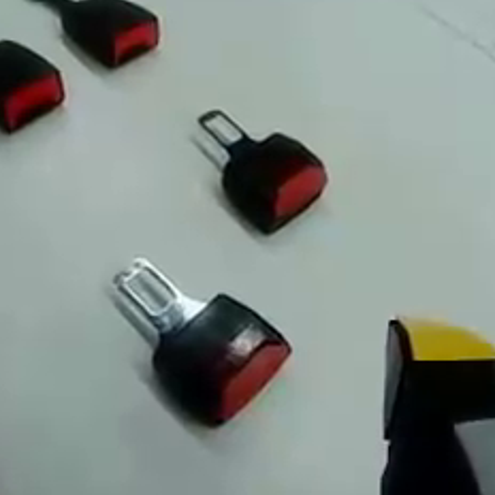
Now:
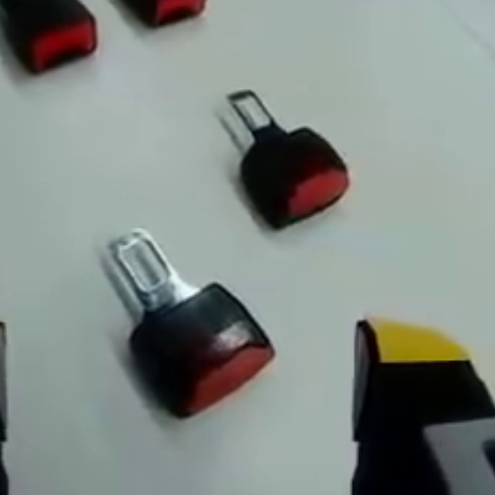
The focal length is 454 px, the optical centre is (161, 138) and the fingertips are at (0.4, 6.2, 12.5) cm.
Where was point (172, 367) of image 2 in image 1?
[194, 382]
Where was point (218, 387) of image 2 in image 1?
[243, 391]
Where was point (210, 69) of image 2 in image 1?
[176, 96]
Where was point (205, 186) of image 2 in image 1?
[191, 206]
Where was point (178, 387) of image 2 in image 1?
[204, 398]
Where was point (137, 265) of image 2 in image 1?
[143, 293]
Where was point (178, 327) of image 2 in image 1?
[192, 343]
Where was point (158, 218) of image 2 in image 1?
[154, 244]
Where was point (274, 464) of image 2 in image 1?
[310, 454]
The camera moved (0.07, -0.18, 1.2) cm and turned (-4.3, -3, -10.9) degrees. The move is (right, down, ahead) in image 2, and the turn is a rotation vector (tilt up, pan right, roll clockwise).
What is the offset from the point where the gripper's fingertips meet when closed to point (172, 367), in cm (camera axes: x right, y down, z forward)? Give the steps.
In image 1: (194, 382)
Lens distortion: too large to triangulate
Estimated depth ≈ 17.1 cm
Right of the camera ≈ 0.5 cm
Down from the camera ≈ 9.5 cm
From the fingertips = (right, down, depth) - fingertips = (0.5, 9.5, 17.1) - (0.4, 6.2, 12.5) = (0.1, 3.3, 4.6) cm
Would the fingertips close on that exact spot? no
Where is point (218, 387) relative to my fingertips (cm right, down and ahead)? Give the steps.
In image 1: (243, 391)
Lens distortion: too large to triangulate
Estimated depth ≈ 17.2 cm
Right of the camera ≈ 2.4 cm
Down from the camera ≈ 10.7 cm
From the fingertips = (right, down, depth) - fingertips = (2.4, 10.7, 17.2) - (0.4, 6.2, 12.5) = (2.0, 4.5, 4.7) cm
Would the fingertips close on that exact spot? no
